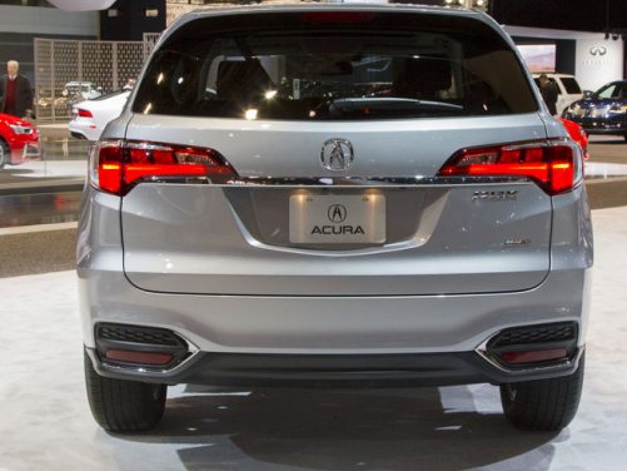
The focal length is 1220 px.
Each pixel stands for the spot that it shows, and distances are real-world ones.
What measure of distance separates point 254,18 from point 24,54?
148 feet

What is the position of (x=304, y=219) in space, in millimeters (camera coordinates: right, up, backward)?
(-28, 49, -3855)

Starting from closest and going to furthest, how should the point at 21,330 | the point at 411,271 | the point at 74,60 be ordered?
the point at 411,271 < the point at 21,330 < the point at 74,60

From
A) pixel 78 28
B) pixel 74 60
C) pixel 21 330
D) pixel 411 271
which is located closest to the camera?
pixel 411 271

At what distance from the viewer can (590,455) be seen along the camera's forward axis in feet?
14.6

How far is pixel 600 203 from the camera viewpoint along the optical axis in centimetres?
1425

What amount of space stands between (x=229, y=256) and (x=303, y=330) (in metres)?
0.33

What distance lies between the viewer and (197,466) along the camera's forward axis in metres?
4.33

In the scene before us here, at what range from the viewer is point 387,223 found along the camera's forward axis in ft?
12.7

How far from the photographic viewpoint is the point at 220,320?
387 centimetres

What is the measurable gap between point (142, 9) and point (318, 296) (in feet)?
139

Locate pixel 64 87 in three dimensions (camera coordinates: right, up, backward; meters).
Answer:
(-6.84, 4.07, -33.58)

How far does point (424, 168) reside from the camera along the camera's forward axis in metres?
3.86

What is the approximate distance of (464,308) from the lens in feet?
12.7

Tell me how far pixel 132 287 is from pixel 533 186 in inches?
52.9

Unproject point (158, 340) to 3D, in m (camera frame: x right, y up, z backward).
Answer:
(-0.50, -0.34, -3.97)

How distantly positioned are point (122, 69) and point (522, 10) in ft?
128

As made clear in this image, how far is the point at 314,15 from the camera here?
426 centimetres

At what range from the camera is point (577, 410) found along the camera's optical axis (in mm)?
4957

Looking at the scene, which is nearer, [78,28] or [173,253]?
[173,253]

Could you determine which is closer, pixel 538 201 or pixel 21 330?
pixel 538 201

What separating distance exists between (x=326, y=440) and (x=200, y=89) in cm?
142
